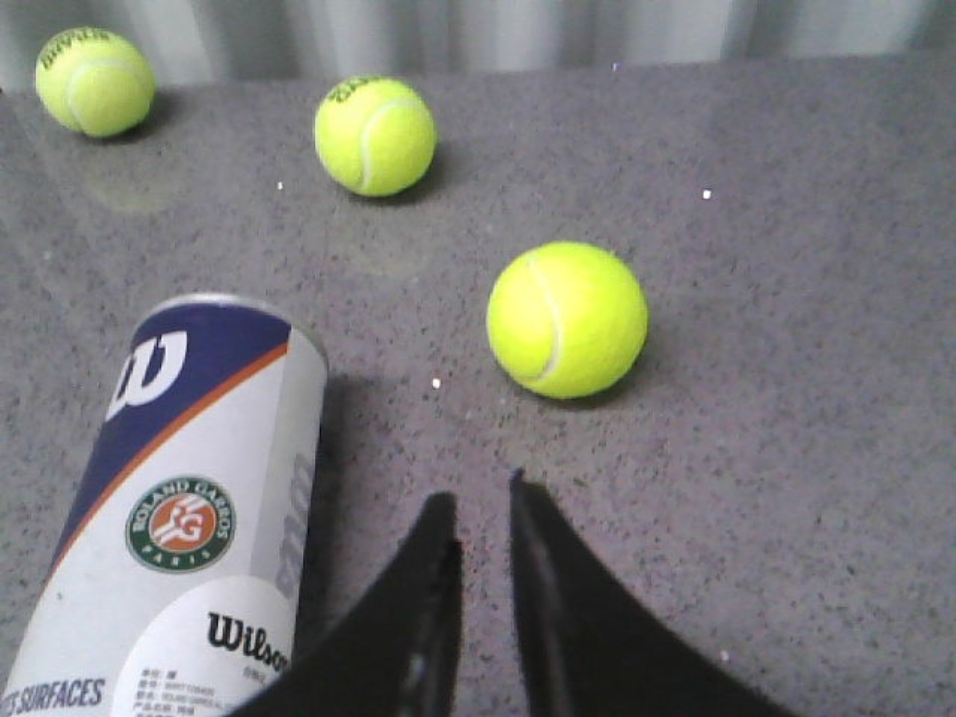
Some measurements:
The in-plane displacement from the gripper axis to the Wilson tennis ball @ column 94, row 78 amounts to 234 millimeters to the left and 62 millimeters up.
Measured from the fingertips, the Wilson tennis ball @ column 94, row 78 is 447 millimeters away.
